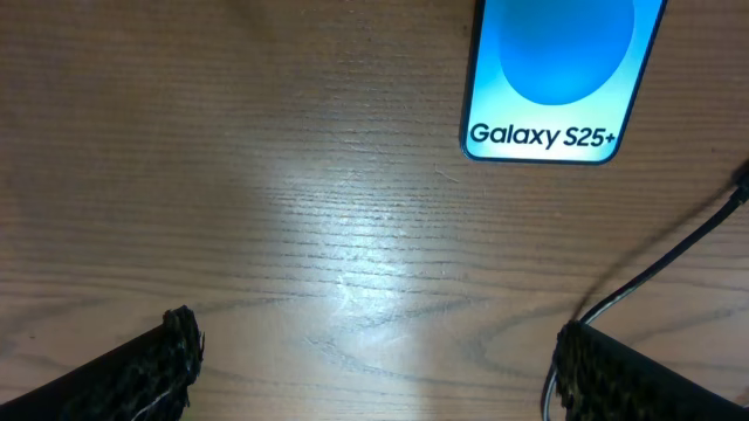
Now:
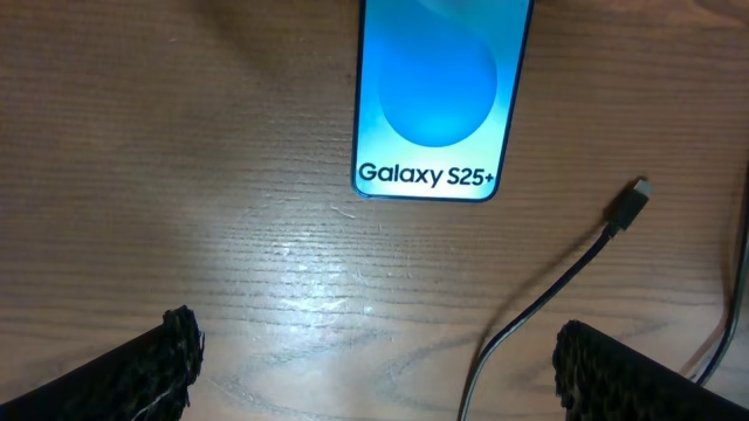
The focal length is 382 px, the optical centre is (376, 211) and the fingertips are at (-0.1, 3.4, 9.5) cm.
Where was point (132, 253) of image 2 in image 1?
[237, 217]
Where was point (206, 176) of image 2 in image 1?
[311, 139]
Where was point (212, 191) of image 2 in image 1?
[316, 154]
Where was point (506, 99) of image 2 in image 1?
[639, 51]
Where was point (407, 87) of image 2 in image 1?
[530, 40]
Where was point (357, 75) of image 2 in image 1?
[474, 27]
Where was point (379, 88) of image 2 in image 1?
[500, 41]
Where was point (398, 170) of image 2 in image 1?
[512, 130]
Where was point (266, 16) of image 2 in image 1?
out of view
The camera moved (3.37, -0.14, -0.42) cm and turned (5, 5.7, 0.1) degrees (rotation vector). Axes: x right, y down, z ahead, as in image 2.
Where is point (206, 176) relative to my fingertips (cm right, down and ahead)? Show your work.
In image 1: (311, 139)
Lens distortion: small
Corrected for the turn = (311, 139) rotated by (-5, -5.7, -0.1) degrees = (272, 172)
Disparity in x = 272 - 206 = 66 px
Pixels from centre = 272 - 376 = -104 px
Depth = (focal length * move right - pixels from centre * move ahead) / disparity = (382 * 3.37 - (-104) * (-0.42)) / 66 = (1287.34 - 43.68) / 66 = 1243.66 / 66 = 18.8 cm
Right of the camera = (x - centre x) * depth / focal length = (206 - 376) * 18.8 / 382 = -8.4 cm
Down from the camera = (y - centre y) * depth / focal length = (176 - 211) * 18.8 / 382 = -1.7 cm
From the fingertips = (right, down, depth) - fingertips = (-8.4, -1.7, 18.8) - (-0.1, 3.4, 9.5) = (-8.3, -5.1, 9.3) cm
Would the fingertips close on that exact spot? no
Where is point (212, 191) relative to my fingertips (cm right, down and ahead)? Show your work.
In image 1: (316, 154)
Lens distortion: small
Corrected for the turn = (316, 154) rotated by (-5, -5.7, -0.1) degrees = (277, 187)
Disparity in x = 277 - 212 = 65 px
Pixels from centre = 277 - 376 = -99 px
Depth = (focal length * move right - pixels from centre * move ahead) / disparity = (382 * 3.37 - (-99) * (-0.42)) / 65 = (1287.34 - 41.58) / 65 = 1245.76 / 65 = 19.2 cm
Right of the camera = (x - centre x) * depth / focal length = (212 - 376) * 19.2 / 382 = -8.2 cm
Down from the camera = (y - centre y) * depth / focal length = (191 - 211) * 19.2 / 382 = -1.0 cm
From the fingertips = (right, down, depth) - fingertips = (-8.2, -1.0, 19.2) - (-0.1, 3.4, 9.5) = (-8.1, -4.4, 9.7) cm
Would the fingertips close on that exact spot? no
